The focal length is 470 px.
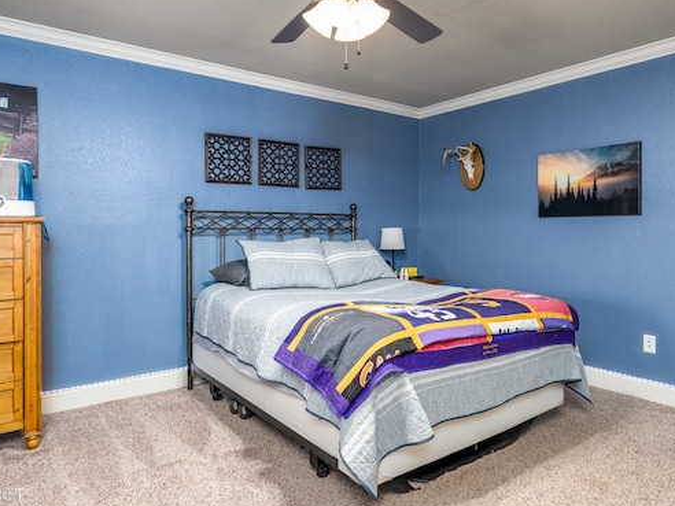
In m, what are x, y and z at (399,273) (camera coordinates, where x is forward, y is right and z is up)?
(4.47, 0.60, -0.19)

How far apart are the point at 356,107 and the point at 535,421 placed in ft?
10.2

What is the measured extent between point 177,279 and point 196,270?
0.50ft

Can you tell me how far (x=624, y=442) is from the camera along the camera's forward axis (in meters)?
2.58

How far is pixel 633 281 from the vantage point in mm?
3311

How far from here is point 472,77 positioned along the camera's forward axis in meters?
3.87

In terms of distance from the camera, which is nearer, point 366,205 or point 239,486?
point 239,486

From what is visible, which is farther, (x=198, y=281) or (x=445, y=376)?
(x=198, y=281)

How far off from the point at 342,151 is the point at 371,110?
0.56 m

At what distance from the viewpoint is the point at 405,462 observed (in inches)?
79.7

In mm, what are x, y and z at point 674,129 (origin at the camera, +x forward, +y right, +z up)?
(3078, 2261, 829)

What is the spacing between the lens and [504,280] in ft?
13.7

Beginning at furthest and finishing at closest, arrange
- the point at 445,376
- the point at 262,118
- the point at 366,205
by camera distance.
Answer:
the point at 366,205 > the point at 262,118 > the point at 445,376

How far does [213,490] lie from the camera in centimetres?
216

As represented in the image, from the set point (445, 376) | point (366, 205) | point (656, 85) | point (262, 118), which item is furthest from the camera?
point (366, 205)

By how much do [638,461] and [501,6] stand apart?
8.32 feet

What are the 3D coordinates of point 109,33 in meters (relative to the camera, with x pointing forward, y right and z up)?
(3.06, -1.47, 1.42)

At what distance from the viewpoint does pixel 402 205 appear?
4890 millimetres

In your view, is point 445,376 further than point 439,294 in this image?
No

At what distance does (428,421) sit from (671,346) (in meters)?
2.21

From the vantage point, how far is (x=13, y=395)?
2532mm

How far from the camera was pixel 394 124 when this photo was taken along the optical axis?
4.81 m

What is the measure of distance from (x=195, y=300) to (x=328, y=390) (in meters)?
1.96
